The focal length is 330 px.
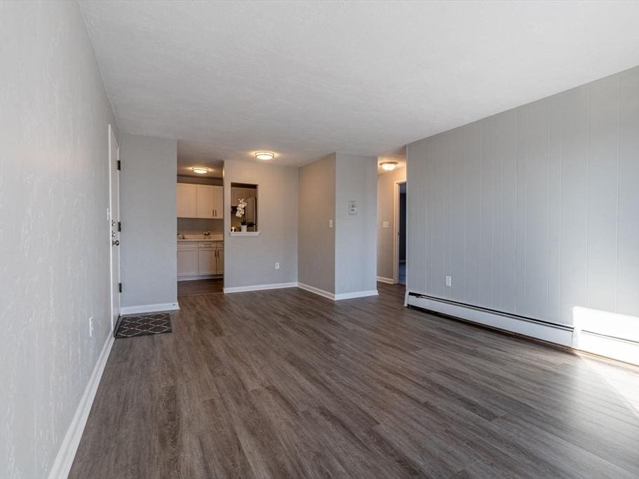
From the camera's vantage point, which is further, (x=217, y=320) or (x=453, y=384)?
(x=217, y=320)

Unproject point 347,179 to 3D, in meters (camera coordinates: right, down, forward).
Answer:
(0.49, -1.03, 5.69)

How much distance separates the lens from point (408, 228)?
5031 mm

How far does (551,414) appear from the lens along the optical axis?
199cm

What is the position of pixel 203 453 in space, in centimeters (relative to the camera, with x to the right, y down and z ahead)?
(-59, 108, 169)

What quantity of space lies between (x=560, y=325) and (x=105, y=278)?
4320 mm

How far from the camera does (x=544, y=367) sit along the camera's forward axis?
2725 millimetres

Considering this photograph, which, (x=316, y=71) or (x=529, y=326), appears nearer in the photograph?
(x=316, y=71)

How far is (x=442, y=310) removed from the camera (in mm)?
4422

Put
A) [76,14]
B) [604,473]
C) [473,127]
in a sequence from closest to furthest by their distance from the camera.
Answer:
[604,473], [76,14], [473,127]

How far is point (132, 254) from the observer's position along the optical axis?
4568mm

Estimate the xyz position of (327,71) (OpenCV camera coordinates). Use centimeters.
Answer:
(7, -140, 274)

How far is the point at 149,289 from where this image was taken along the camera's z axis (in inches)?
185

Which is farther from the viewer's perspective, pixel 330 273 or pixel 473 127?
pixel 330 273

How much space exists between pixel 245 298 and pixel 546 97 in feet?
16.1

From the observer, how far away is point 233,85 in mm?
3038

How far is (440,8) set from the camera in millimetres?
1965

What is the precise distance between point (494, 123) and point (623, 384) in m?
2.82

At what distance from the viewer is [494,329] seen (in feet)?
12.4

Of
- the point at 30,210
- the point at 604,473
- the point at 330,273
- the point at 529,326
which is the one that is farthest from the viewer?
the point at 330,273

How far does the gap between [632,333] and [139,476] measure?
12.1 ft

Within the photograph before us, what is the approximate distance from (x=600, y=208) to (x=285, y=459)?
130 inches

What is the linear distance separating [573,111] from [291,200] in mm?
4807
